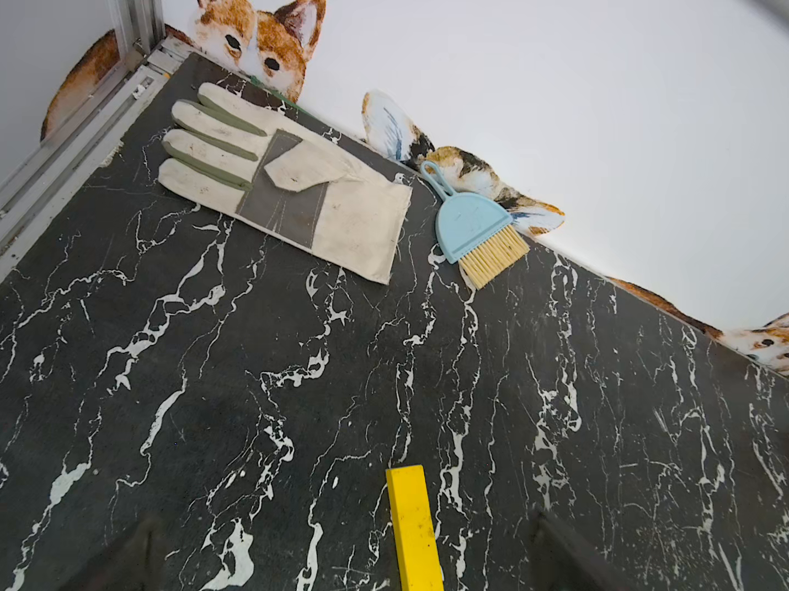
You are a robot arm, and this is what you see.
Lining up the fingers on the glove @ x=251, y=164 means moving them 3.9 inches left and 2.1 inches up.
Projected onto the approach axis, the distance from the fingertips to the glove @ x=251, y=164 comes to 13.4 inches.
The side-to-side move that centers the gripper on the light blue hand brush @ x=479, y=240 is 6.1 inches right.
